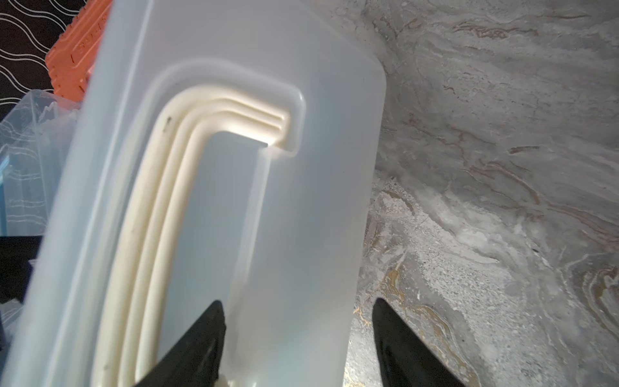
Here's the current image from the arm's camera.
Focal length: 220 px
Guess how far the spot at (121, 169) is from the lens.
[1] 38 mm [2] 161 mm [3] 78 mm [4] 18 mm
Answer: 3
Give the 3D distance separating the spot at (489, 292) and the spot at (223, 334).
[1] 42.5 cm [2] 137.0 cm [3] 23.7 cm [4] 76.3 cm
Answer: 3
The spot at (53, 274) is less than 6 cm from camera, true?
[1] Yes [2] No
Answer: 2
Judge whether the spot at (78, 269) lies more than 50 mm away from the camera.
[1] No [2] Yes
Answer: 2
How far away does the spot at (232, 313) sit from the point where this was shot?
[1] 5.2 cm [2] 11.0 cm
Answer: 2
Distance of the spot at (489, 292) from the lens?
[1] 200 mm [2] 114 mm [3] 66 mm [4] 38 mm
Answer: 1
